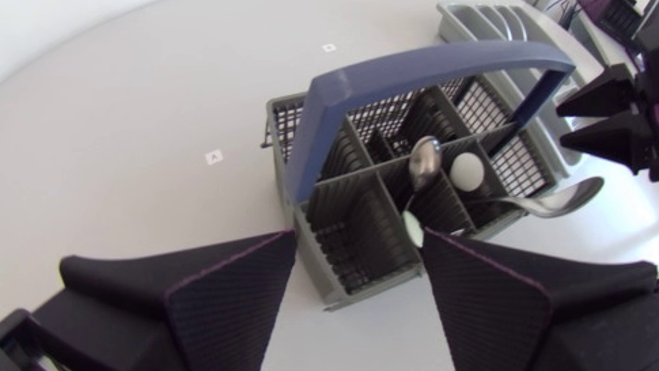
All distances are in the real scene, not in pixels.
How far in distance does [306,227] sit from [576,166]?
0.423 metres

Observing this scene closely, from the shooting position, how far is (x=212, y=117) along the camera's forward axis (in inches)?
13.58

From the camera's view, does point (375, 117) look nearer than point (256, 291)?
No

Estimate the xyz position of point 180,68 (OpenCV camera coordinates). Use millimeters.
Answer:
(-212, -156, 371)

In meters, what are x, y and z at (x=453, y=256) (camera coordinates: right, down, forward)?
(0.035, 0.021, 0.082)

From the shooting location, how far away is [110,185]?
0.288 m

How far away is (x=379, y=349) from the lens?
260mm

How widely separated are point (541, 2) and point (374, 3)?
2.076 ft

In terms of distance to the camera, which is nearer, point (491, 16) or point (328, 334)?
point (328, 334)

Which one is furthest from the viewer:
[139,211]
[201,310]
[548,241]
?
[548,241]

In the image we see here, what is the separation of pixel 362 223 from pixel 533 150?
0.576ft

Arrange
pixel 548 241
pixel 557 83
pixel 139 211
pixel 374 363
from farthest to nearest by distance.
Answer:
pixel 548 241, pixel 139 211, pixel 374 363, pixel 557 83

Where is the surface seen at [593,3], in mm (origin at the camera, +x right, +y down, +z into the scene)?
(1092, -740, 753)

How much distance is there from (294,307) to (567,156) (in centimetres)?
46.4

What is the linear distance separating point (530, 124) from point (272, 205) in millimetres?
376

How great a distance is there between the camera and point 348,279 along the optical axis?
0.924 ft

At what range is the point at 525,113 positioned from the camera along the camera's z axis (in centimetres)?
23.3

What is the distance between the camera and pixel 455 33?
1.439 feet

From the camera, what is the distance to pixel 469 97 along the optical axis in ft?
0.979

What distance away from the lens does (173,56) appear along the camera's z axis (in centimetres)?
37.9

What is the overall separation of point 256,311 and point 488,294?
0.197 feet

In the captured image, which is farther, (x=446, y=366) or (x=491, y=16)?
(x=491, y=16)

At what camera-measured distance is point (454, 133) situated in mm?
262
